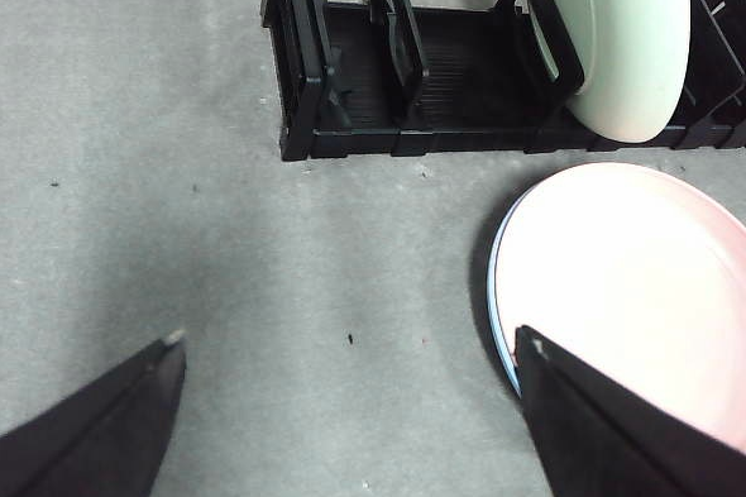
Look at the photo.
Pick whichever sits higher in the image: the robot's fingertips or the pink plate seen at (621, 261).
The pink plate seen at (621, 261).

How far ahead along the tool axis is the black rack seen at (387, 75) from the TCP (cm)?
About 29.2cm.

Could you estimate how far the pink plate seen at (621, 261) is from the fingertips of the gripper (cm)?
About 31.7cm.

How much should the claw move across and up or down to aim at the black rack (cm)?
2.4cm right, then 1.9cm up.

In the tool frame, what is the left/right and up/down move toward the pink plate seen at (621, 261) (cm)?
17.9cm right, then 9.7cm down.

